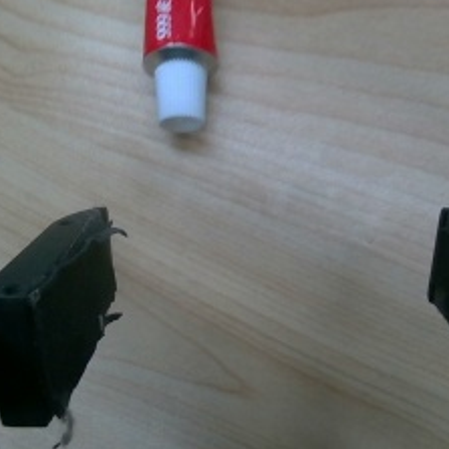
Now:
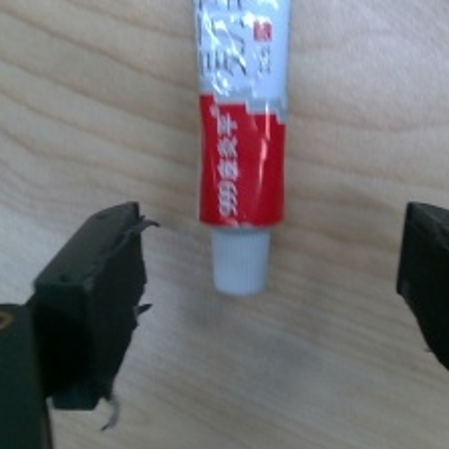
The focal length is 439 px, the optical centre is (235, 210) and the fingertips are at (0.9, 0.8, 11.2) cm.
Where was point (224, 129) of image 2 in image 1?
out of view
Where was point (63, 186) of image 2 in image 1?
[37, 74]
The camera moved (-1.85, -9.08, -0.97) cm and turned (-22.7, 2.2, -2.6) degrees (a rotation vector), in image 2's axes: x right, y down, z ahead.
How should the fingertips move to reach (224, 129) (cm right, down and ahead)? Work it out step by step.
Match in image 1: out of view, so can't triangulate
Depth by eye: about 9.7 cm
Right of the camera = (x - centre x) * depth / focal length = (224 - 235) * 9.7 / 439 = -0.2 cm
Down from the camera = (y - centre y) * depth / focal length = (129 - 210) * 9.7 / 439 = -1.8 cm
Offset = (right, down, depth) - fingertips = (-0.2, -1.8, 9.7) - (0.9, 0.8, 11.2) = (-1.1, -2.6, -1.5) cm
Between the fingers? no
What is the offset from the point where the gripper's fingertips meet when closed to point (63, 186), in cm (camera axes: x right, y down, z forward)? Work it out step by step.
Match in image 1: (37, 74)
Lens distortion: small
With the camera's turn undone = (37, 74) rotated by (22.7, -2.2, 2.6) degrees = (-25, -177)
Disparity in y = -177 - 186 = -363 px
Pixels from centre = -177 - 210 = -387 px
Depth = (focal length * move down - pixels from centre * move ahead) / disparity = (439 * (-9.08) - (-387) * (-0.97)) / (-363) = (-3986.12 - 375.39) / (-363) = -4361.51 / (-363) = 12.0 cm
Right of the camera = (x - centre x) * depth / focal length = (63 - 235) * 12.0 / 439 = -4.7 cm
Down from the camera = (y - centre y) * depth / focal length = (186 - 210) * 12.0 / 439 = -0.7 cm
Offset = (right, down, depth) - fingertips = (-4.7, -0.7, 12.0) - (0.9, 0.8, 11.2) = (-5.6, -1.5, 0.8) cm
Between the fingers? no
